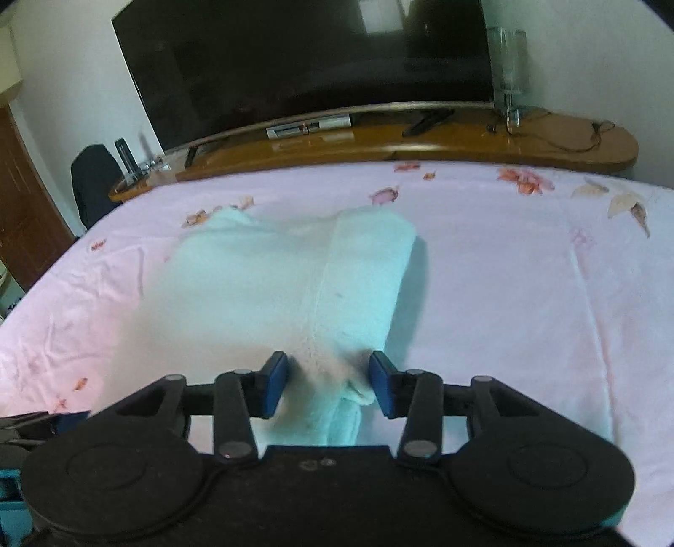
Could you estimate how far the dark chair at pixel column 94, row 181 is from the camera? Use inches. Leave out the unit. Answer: 63.0
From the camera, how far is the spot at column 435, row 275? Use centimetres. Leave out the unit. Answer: 22.1
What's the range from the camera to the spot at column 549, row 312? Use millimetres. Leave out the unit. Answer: 172
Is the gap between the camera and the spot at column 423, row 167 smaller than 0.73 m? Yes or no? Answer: yes
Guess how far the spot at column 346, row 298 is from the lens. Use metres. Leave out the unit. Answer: 0.168
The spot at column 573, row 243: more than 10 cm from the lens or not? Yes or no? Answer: yes
